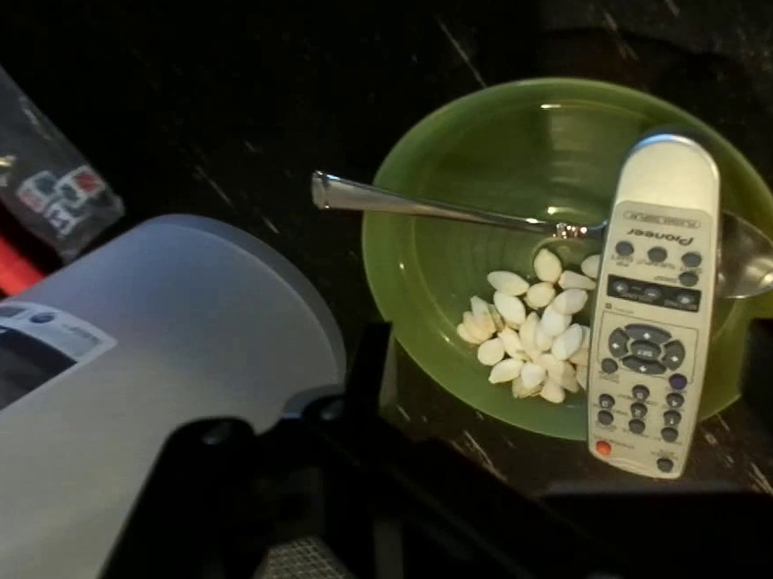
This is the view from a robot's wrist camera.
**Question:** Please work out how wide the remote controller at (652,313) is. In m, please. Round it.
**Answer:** 0.04 meters

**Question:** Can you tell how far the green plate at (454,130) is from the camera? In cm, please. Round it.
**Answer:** 28 centimeters

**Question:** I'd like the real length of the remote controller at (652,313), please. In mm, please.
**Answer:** 129 millimeters

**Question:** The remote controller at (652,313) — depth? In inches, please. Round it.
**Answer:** 9 inches

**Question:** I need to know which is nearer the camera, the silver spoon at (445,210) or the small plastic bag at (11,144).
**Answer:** the silver spoon

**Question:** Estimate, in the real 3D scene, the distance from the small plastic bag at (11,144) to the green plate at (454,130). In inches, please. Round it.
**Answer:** 10 inches

